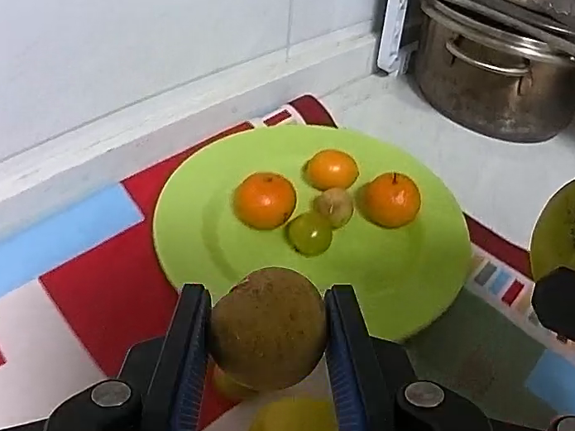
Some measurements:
[request] Which would hide a smaller part of the camera image when carried close to the lens, the steel pot at pixel x=513, y=69 or the orange at pixel x=265, y=199?
[reply] the orange
[request] If someone subtracted the length of the steel pot at pixel x=513, y=69 from the length of the orange at pixel x=265, y=199 and got a negative number, did they make an error?
[reply] no
[request] Splitting the image down the middle and listing items per half, on which half's list, left or right, does the lime green plate at pixel x=407, y=274 appear?
[reply] right
